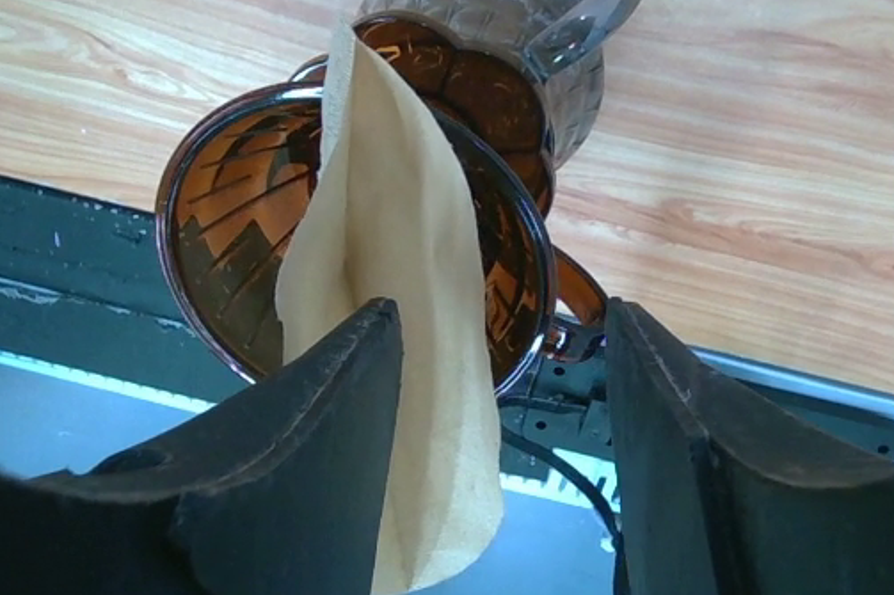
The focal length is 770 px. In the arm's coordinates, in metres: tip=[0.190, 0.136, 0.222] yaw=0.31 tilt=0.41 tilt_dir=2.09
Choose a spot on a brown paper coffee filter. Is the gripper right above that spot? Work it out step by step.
Brown paper coffee filter: pixel (384, 238)
Going straight down, the gripper lands at: (479, 272)
Gap right in the picture ≈ -0.020 m
Gap up in the picture ≈ 0.007 m
Picture right, in the arm's axes = (cos(yaw), sin(yaw)) = (cos(0.31), sin(0.31)) = (0.952, 0.305)
Picture up, in the arm's axes = (-sin(yaw), cos(yaw)) = (-0.305, 0.952)
Move = gap right × picture right + gap up × picture up = -0.020 × (0.952, 0.305) + 0.007 × (-0.305, 0.952) = (-0.021, 0.001) m
Target = tip + move = (0.190, 0.136) + (-0.021, 0.001) = (0.169, 0.137) m
Length of the move = √((-0.021)² + 0.001²) = 0.021 m
Lined up (within 0.02 m)? 0.021 ≥ 0.02, so no
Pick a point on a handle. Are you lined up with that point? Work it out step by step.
Handle: pixel (599, 18)
Going straight down, the gripper lands at: (479, 272)
Gap right in the picture ≈ 0.026 m
Gap up in the picture ≈ 0.027 m
Picture right, in the arm's axes = (cos(yaw), sin(yaw)) = (cos(0.31), sin(0.31)) = (0.952, 0.305)
Picture up, in the arm's axes = (-sin(yaw), cos(yaw)) = (-0.305, 0.952)
Move = gap right × picture right + gap up × picture up = 0.026 × (0.952, 0.305) + 0.027 × (-0.305, 0.952) = (0.017, 0.034) m
Target = tip + move = (0.190, 0.136) + (0.017, 0.034) = (0.207, 0.170) m
Length of the move = √(0.017² + 0.034²) = 0.038 m
Lined up (within 0.02 m)? 0.038 ≥ 0.02, so no
